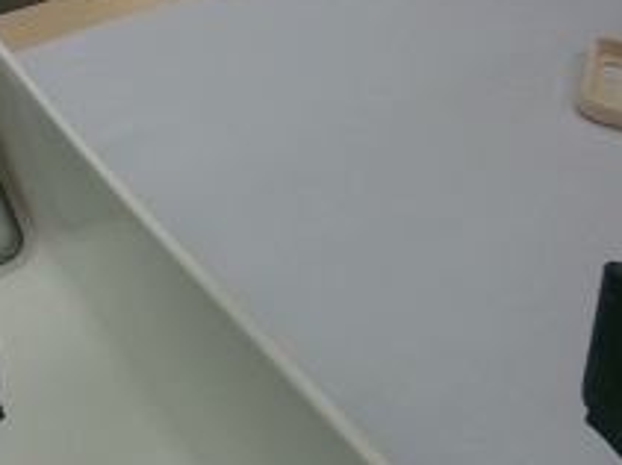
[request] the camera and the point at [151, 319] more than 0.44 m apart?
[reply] Nope
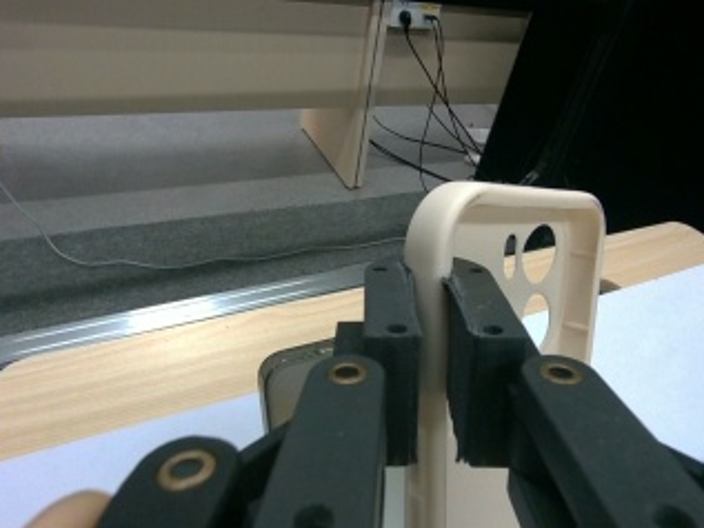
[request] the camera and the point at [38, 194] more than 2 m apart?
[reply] Nope
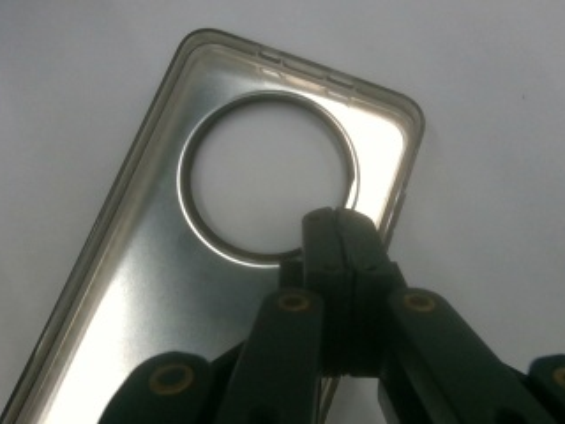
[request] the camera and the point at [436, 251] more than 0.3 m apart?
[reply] Nope
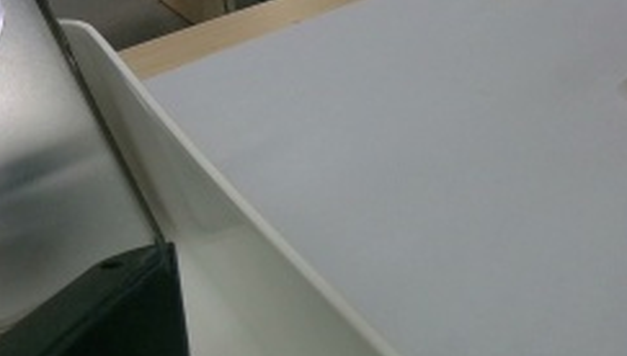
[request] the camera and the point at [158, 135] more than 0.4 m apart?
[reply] Nope
